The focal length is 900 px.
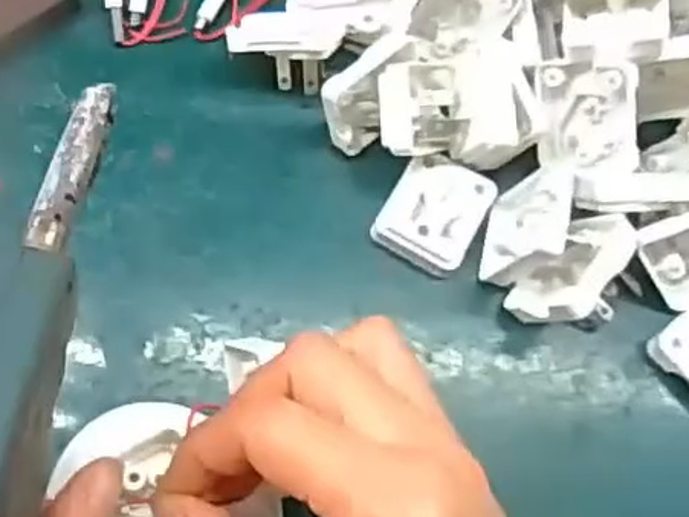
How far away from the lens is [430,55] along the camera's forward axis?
42.6cm

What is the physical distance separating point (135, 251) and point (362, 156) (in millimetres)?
107

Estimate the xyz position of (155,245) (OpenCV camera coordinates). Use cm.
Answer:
(-8.2, -0.5, 37.9)

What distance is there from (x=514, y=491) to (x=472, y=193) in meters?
0.119

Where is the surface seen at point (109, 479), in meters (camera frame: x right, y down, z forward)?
(-0.068, 0.063, 0.256)

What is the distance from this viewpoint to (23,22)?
1.283 feet

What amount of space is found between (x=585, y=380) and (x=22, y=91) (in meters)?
0.268

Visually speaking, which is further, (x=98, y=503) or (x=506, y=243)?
(x=506, y=243)

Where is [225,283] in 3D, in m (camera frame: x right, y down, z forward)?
(-0.052, 0.010, 0.379)

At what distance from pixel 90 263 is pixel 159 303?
33mm

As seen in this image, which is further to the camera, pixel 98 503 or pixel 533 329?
pixel 533 329

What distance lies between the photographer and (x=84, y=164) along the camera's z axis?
26.7 centimetres

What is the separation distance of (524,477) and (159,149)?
0.196 meters

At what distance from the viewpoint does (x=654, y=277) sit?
0.402m

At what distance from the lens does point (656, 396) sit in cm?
39.4

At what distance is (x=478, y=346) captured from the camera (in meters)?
0.390

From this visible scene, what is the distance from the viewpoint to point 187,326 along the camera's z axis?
0.369 m

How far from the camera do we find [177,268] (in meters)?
0.378

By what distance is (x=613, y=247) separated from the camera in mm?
375

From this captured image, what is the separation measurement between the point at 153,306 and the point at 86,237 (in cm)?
4.1
